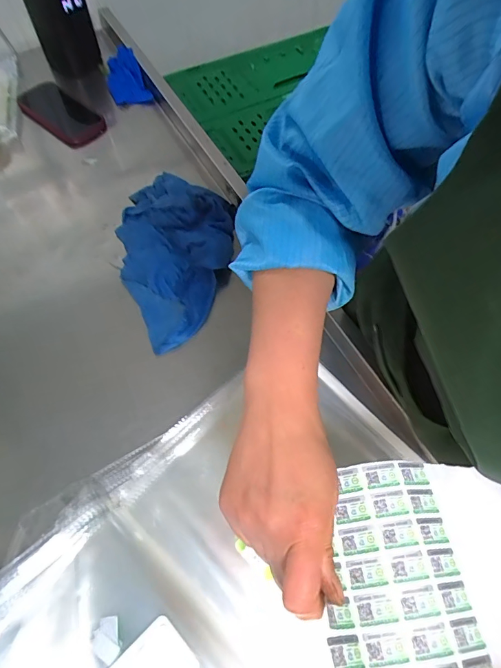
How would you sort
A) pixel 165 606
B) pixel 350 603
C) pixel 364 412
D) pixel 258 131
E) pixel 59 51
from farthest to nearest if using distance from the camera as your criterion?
pixel 258 131, pixel 59 51, pixel 364 412, pixel 165 606, pixel 350 603

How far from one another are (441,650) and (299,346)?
0.207 metres

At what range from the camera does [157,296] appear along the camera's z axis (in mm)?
553

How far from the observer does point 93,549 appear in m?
0.420

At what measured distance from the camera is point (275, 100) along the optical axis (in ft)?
3.160

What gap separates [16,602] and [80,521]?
84mm

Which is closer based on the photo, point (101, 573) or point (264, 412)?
point (264, 412)

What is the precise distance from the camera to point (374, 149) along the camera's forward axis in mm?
273

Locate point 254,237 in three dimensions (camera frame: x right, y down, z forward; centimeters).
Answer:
(0.4, -8.1, 35.2)

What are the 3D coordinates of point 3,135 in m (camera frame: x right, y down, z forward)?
(-0.416, -0.335, 0.705)

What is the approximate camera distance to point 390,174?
0.288 m

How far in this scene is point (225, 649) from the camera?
393 millimetres

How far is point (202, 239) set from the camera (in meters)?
0.572

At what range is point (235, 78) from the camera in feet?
3.364

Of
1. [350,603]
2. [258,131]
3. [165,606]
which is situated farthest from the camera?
[258,131]

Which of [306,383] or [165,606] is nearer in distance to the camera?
[306,383]

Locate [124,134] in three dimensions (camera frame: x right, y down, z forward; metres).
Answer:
(-0.232, -0.366, 0.767)

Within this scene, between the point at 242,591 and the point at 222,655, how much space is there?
0.054m

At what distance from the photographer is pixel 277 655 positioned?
39.2cm

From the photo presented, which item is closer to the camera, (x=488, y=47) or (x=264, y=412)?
(x=488, y=47)

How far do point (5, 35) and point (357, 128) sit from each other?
0.884 metres

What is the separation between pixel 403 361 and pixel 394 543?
166 millimetres

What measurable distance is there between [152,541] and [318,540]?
0.844 feet
